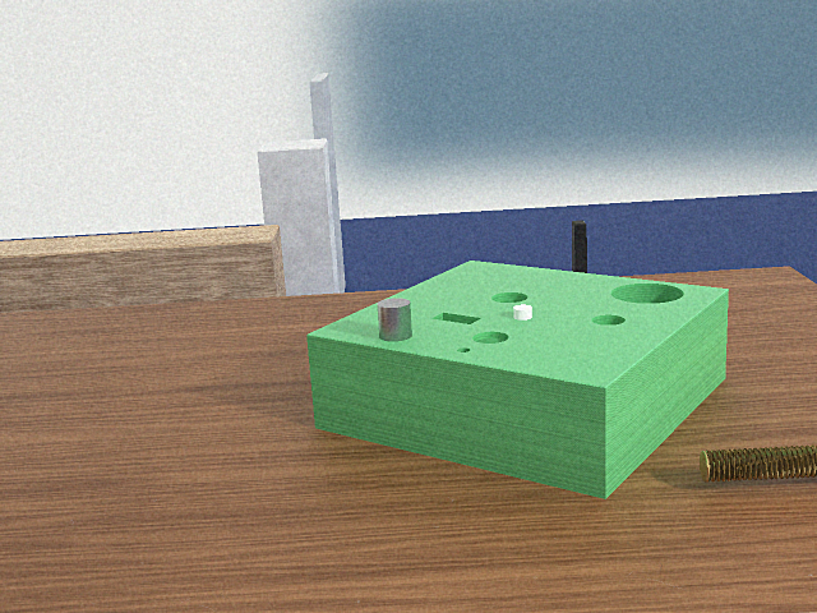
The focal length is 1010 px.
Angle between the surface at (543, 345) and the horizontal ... 0 deg
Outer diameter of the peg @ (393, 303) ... 0.019 meters
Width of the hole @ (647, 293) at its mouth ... 0.044 meters
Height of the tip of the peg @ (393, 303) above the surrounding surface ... 0.020 meters
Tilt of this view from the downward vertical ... 73 deg
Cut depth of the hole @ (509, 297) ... 0.006 meters
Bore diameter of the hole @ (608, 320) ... 0.019 meters
